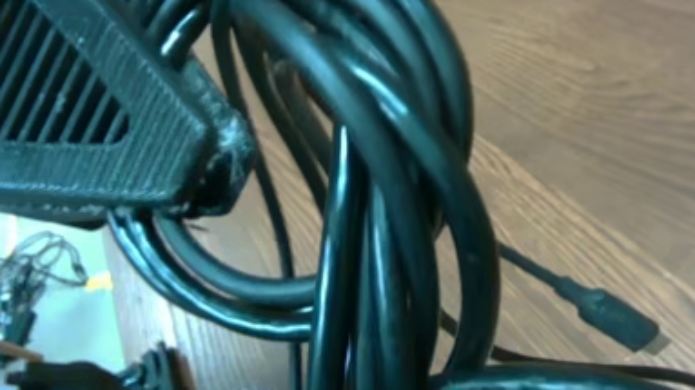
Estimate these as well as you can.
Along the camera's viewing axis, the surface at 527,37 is 25 in out.
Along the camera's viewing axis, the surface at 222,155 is 4 in out.
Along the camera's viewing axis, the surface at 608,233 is 17 in out.
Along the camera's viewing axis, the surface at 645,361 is 14 in out.
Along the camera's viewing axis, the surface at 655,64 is 20 in out.
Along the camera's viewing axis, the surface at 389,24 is 4 in out.
